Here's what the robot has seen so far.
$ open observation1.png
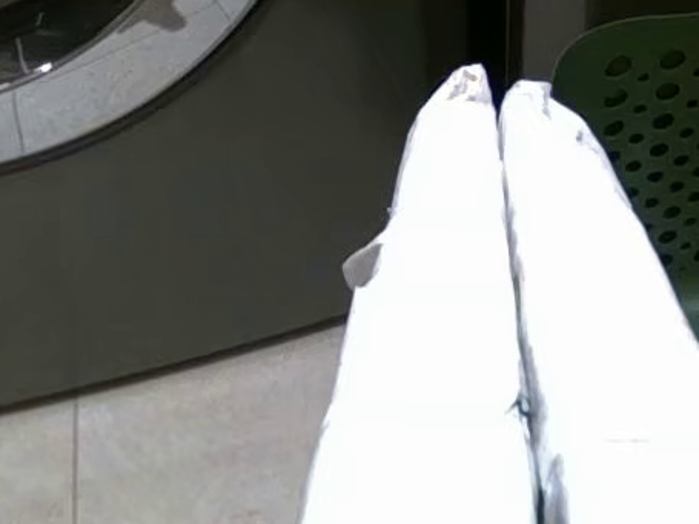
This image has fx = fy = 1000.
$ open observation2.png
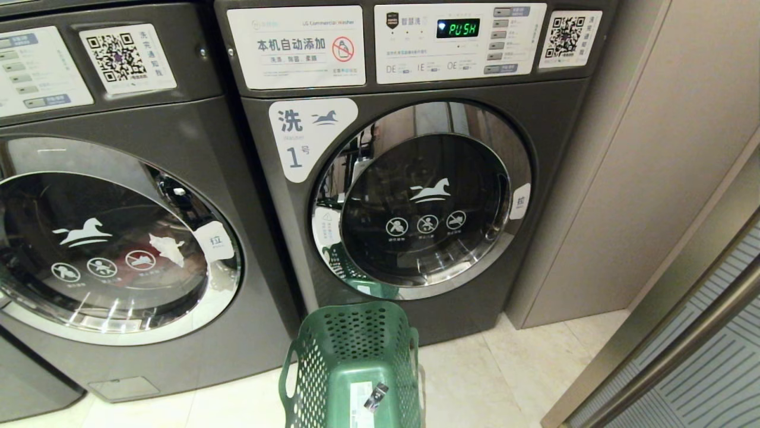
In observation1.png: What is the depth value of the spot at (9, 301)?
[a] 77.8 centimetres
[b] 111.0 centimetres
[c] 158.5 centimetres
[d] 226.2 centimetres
[a]
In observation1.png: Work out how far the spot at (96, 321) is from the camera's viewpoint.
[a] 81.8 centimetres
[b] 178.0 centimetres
[a]
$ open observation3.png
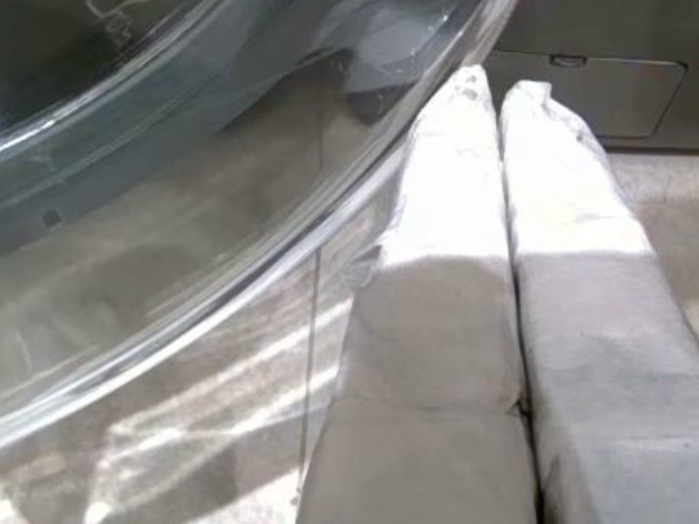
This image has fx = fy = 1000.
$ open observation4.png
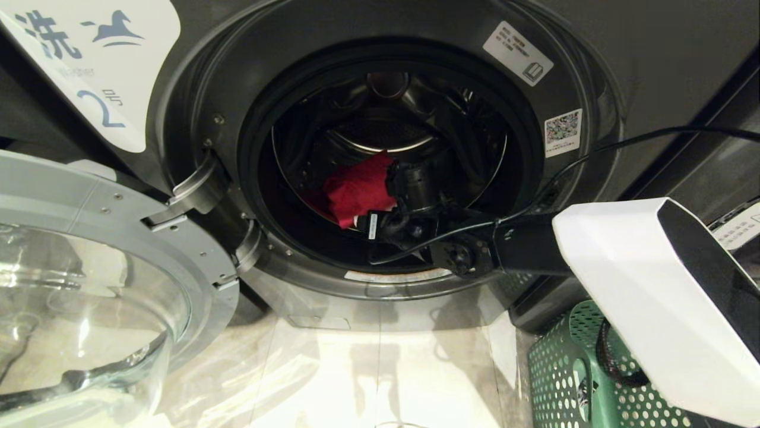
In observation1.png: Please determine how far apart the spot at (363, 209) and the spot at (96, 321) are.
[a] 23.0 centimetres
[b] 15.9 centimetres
[a]
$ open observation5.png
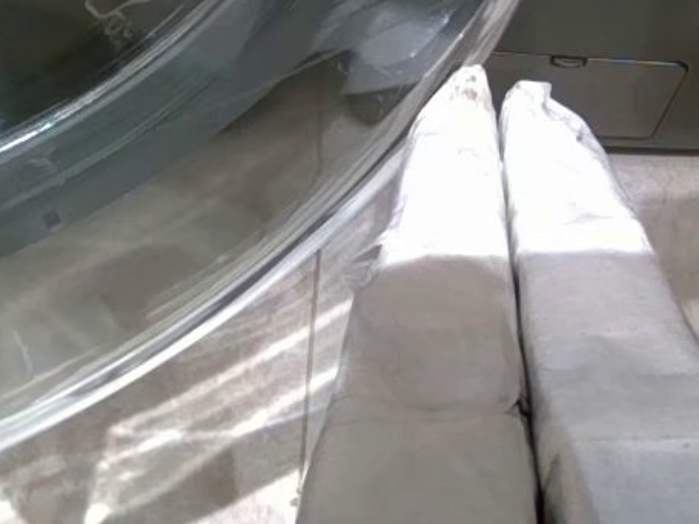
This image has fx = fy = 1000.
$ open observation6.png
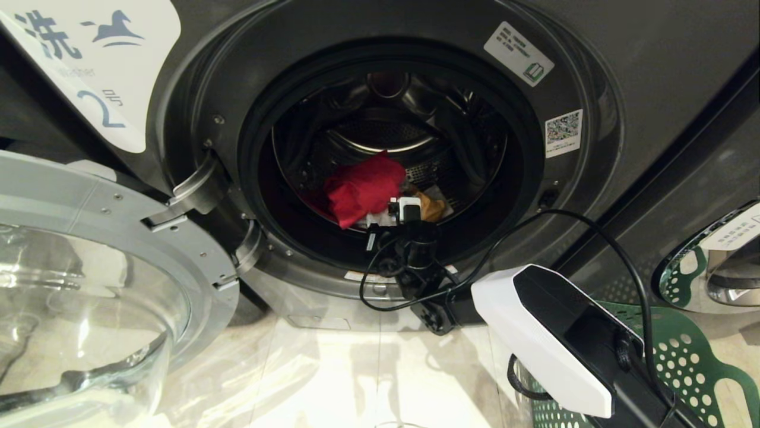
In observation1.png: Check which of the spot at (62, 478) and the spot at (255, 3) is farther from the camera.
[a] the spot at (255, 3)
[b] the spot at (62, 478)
[b]
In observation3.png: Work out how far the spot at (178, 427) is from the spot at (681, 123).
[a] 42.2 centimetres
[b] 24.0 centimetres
[a]
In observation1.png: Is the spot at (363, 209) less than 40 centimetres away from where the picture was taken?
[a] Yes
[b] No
[b]
